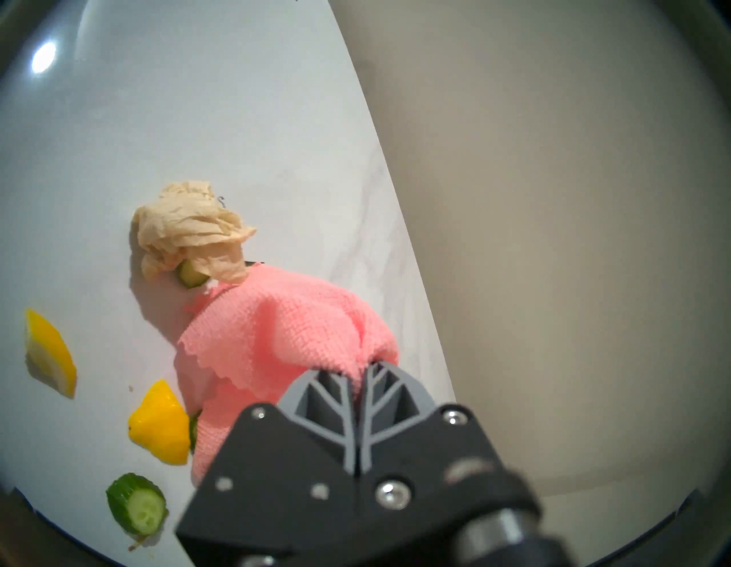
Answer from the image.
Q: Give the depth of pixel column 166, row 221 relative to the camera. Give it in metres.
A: 0.118 m
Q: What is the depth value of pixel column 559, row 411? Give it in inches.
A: 32.2 in
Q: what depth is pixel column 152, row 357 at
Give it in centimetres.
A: 12.5 cm
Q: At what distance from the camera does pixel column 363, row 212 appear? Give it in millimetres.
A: 447 mm
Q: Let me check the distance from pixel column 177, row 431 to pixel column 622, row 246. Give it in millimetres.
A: 972 mm
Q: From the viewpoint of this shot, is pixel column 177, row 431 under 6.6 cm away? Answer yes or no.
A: no
